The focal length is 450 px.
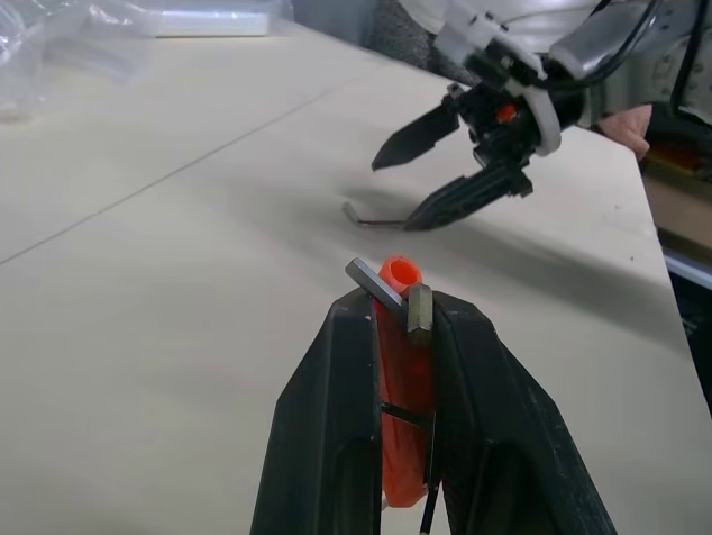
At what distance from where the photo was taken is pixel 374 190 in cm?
36.4

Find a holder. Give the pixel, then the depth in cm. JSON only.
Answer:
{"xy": [399, 334], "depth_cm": 8.6}

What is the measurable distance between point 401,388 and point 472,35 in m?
0.227

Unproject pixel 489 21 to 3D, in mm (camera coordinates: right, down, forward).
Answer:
(76, -140, 249)

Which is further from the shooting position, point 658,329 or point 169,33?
point 169,33

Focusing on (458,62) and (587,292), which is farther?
(587,292)

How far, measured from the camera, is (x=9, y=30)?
0.340 metres

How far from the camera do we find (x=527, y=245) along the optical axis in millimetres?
360

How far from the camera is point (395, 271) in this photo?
101 millimetres

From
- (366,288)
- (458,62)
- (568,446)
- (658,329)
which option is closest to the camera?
(568,446)

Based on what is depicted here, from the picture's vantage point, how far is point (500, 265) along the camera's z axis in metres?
0.327

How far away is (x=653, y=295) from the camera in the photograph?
357 millimetres

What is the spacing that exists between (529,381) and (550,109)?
24.0cm

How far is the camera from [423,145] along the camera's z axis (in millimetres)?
323

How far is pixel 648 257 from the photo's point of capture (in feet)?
1.343

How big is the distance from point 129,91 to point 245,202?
19.1 centimetres

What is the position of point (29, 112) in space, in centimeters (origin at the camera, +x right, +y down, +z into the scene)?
(-24.6, -11.7, 33.0)
